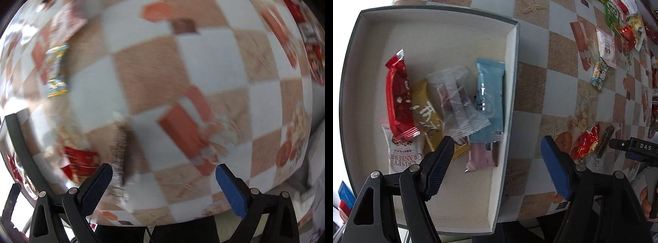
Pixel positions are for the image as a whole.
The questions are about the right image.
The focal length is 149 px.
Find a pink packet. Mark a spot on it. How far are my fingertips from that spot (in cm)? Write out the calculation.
Where the fingertips would meet: pixel (497, 138), depth ≈ 13.1 cm
Pink packet: pixel (480, 156), depth ≈ 16.4 cm
Ahead = object depth - fingertip depth = 16.4 - 13.1 = 3.3 cm
Right of the fingertips ≈ -2.0 cm
Down from the fingertips ≈ 3.1 cm
Straight-line distance = √(ahead² + right² + down²) = √(3.3² + (-2.0)² + 3.1²) = 4.9 cm
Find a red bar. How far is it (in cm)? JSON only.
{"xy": [398, 99], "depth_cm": 12.4}
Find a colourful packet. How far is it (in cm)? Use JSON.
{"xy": [599, 76], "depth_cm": 22.3}
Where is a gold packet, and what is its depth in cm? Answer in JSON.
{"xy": [426, 114], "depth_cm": 14.3}
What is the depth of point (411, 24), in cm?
15.2
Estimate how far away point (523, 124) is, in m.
0.20
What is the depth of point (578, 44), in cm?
22.5
